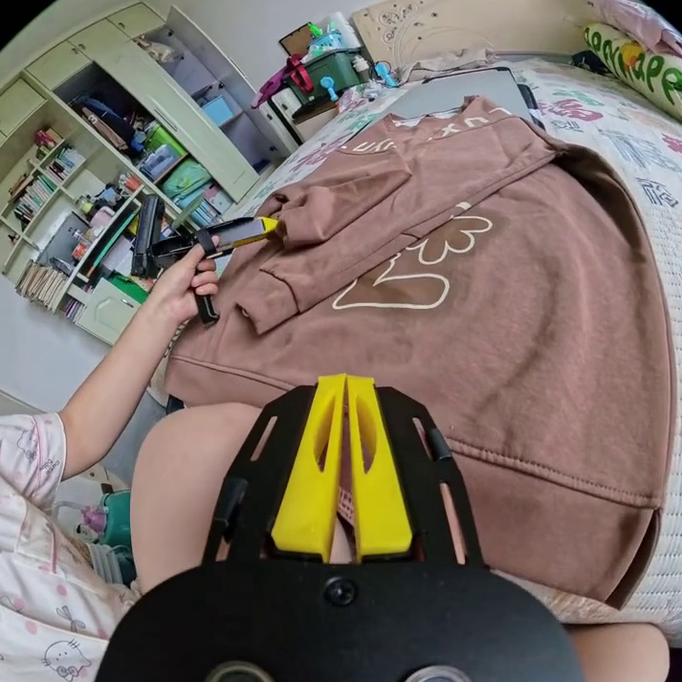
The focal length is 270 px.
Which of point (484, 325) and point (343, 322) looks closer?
point (484, 325)

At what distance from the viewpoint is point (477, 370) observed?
0.264m

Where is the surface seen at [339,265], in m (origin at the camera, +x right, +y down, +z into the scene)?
(-0.004, -0.128, 0.453)

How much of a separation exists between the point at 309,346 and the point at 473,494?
297 mm

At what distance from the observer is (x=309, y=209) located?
56.2cm

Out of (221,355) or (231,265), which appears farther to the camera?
(231,265)

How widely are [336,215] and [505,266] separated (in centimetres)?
35.7

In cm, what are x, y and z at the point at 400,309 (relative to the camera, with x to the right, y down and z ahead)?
(8.1, -4.5, 36.6)

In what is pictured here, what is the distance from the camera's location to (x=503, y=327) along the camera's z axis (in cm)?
27.6

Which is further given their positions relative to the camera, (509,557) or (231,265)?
(231,265)

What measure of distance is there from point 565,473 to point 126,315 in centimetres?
407.0

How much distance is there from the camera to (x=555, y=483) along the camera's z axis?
17.0 cm

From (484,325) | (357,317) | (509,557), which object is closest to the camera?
(509,557)

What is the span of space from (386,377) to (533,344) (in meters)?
0.171

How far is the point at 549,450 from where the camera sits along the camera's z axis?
18.6cm

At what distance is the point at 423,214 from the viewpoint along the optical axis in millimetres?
433

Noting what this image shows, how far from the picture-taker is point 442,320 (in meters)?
0.323

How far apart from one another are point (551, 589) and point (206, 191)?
187.44 inches

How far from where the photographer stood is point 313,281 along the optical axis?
0.460 metres

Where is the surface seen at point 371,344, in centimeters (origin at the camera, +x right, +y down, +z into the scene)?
(4.0, 0.4, 35.4)

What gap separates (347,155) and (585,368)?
946mm

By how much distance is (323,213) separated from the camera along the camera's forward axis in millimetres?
558

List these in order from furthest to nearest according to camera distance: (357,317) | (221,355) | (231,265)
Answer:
(231,265) → (221,355) → (357,317)
